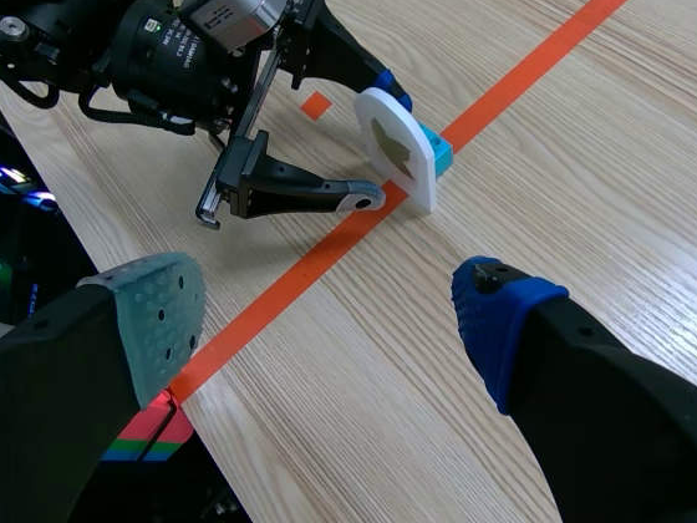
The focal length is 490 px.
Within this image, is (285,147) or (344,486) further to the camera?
(285,147)

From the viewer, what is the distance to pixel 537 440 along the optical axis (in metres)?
0.105

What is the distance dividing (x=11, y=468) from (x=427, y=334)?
0.796 ft

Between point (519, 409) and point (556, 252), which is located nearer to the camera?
point (519, 409)

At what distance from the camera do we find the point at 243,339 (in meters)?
0.328

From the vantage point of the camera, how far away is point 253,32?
0.748ft

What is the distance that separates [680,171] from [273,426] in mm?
294

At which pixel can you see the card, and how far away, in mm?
[397,152], 289 mm

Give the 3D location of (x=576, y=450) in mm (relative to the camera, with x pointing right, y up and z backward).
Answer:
(43, -36, -90)

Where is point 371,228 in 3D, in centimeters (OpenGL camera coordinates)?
(1.6, 2.2, -32.9)

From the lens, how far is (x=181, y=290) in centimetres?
12.1

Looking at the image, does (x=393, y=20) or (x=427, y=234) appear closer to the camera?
(x=427, y=234)

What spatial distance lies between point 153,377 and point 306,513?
20.3 cm

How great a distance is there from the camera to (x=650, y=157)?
292 millimetres

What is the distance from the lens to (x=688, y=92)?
299 mm

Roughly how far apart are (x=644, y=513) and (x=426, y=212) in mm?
259

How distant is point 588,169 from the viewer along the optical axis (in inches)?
11.84

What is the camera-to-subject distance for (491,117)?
33.3 centimetres
